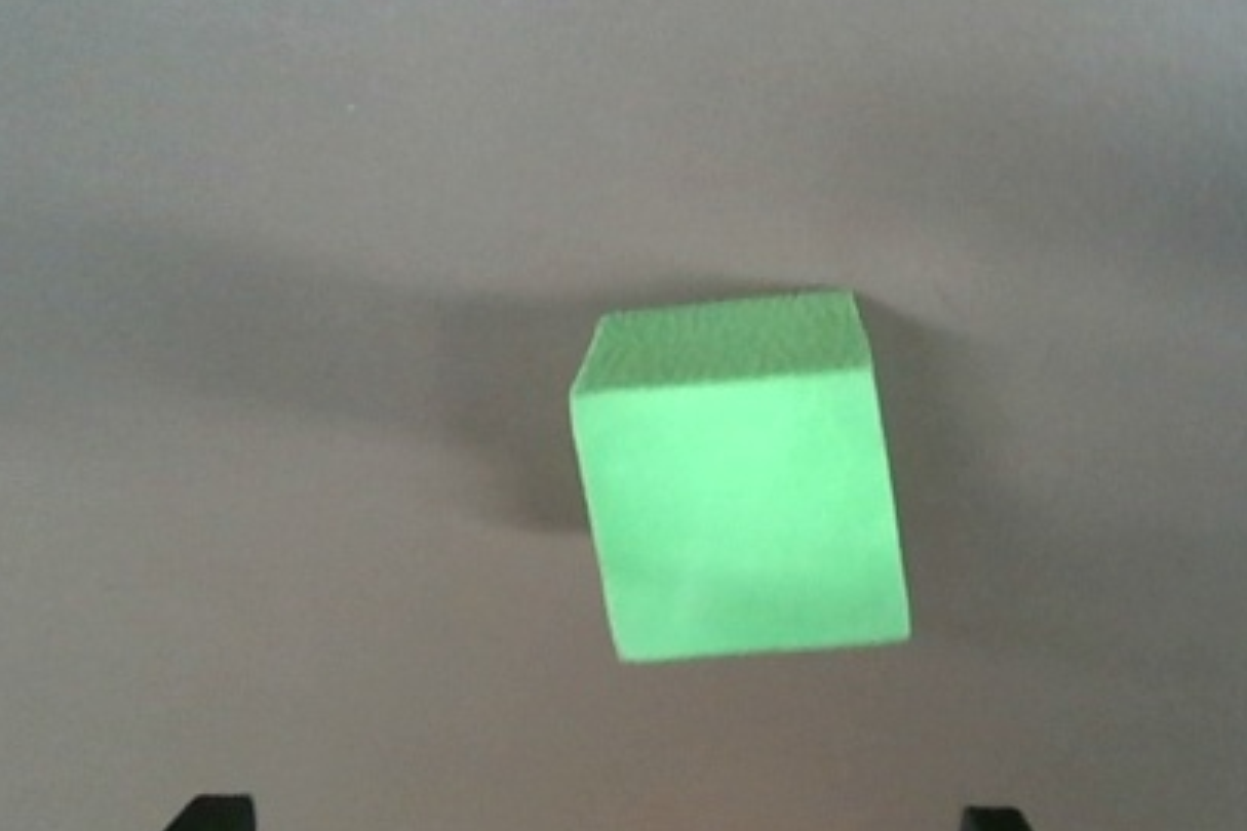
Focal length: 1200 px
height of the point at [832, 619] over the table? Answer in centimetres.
5.9 centimeters
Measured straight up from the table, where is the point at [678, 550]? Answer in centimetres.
6.0 centimeters
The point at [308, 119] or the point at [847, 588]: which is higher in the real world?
the point at [847, 588]
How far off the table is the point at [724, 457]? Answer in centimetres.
5.9 centimeters
